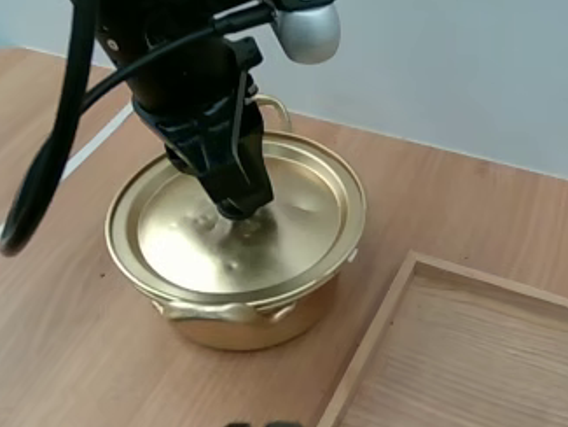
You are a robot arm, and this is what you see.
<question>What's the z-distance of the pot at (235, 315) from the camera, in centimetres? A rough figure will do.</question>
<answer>roughly 38 cm</answer>
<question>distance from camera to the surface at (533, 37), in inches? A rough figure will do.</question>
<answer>roughly 19 in</answer>
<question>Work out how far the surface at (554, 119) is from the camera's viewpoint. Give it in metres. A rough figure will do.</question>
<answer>roughly 0.53 m</answer>
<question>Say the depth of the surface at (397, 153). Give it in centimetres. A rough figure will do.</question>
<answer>roughly 60 cm</answer>
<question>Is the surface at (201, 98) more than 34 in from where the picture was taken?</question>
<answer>no</answer>
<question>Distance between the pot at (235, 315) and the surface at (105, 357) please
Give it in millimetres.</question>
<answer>roughly 133 mm</answer>
